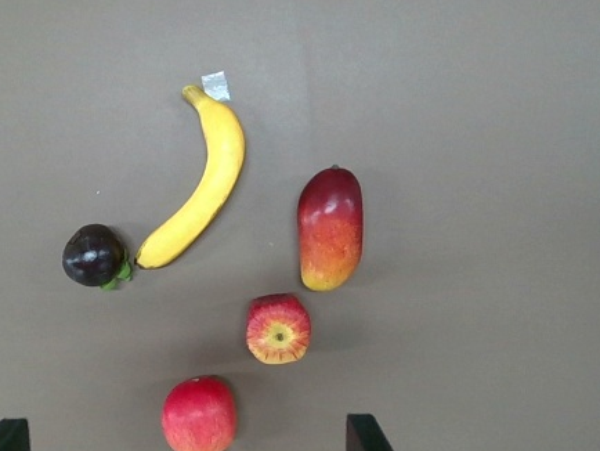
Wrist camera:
### how far forward along the tool axis is the banana relative to the finger tips
Measure in cm. A rough figure will do. Say it as you would aloud.
thirty-seven centimetres

### how far forward along the tool axis is the apple relative to the finger tips
Measure in cm. A rough figure will do. Say it as you would aloud.
thirty-four centimetres

### Is the arm lined up on the apple, give or take 4.2 centimetres? Yes or no?
no

